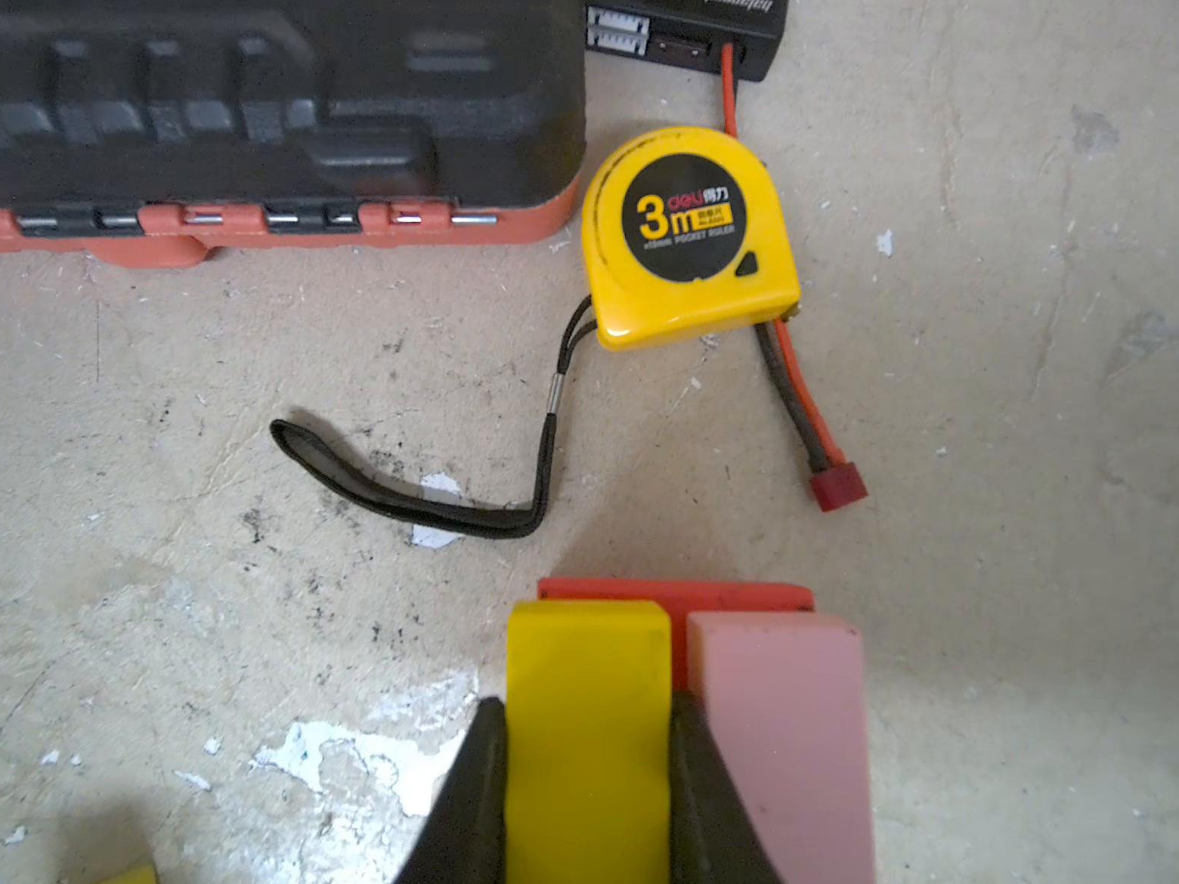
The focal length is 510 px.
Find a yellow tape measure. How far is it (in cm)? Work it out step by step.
Pixel: (684, 232)
Endpoints: (584, 253), (780, 211)
Span in pixels = sqrt((780 - 584)^2 + (253 - 211)^2) = 200 px
Physical span: about 5.6 cm
Distance from the camera = focal length * physical span / span in pixels = 510 * 5.6 / 200 = 14.3 cm
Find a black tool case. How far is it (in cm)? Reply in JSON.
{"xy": [109, 100], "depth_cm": 11.2}
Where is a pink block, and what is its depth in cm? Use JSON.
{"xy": [775, 666], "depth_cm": 9.3}
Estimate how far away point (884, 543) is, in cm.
15.5
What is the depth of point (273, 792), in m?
0.144
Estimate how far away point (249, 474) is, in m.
0.158
